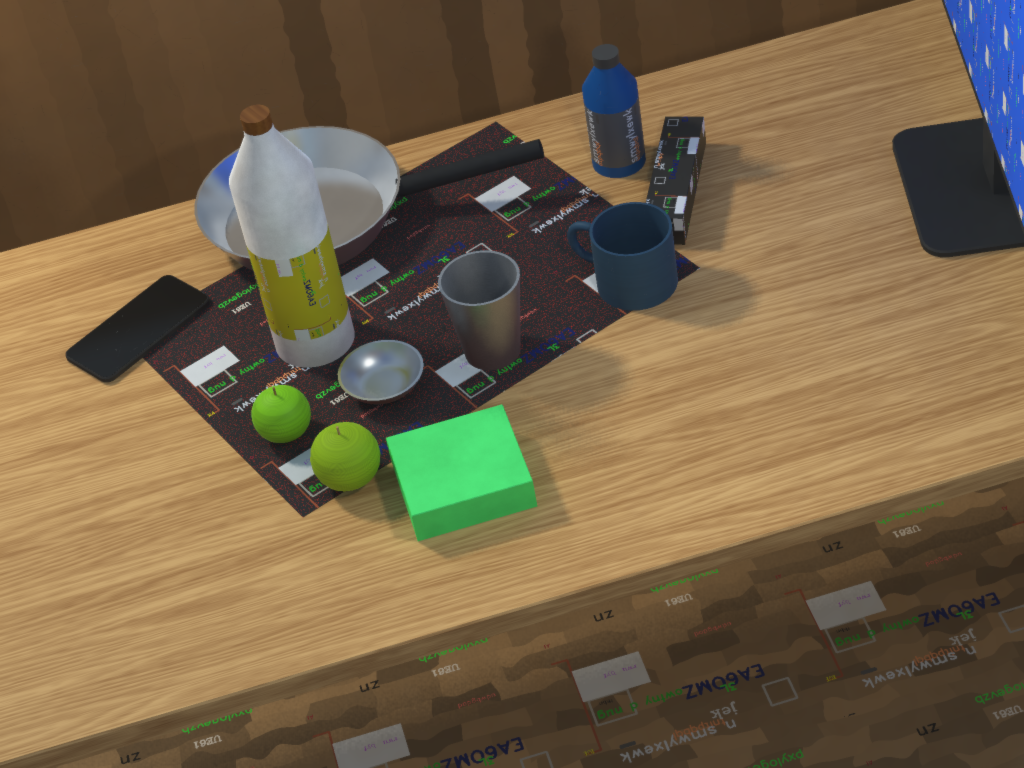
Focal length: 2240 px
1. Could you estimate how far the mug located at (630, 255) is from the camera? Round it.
Looks like 2.4 metres.
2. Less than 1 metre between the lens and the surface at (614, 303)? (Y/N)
N.
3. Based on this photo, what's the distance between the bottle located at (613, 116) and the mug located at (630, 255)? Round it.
Estimated: 0.2 metres.
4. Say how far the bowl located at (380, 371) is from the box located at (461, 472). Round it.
Roughly 0.2 metres in a straight line.
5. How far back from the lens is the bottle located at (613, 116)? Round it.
Its depth is about 2.5 metres.
